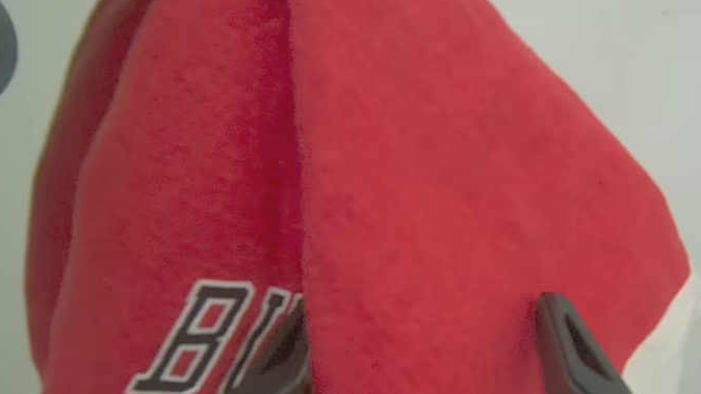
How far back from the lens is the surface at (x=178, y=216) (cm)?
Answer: Looks like 10 cm.
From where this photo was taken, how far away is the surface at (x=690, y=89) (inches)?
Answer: Its depth is about 16 in.
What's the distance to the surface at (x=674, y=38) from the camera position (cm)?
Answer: Around 41 cm.
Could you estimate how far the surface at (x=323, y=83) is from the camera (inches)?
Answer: About 4 in.
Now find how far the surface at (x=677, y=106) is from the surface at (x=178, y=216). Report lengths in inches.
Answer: ~18 in
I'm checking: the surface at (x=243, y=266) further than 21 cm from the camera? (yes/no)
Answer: no
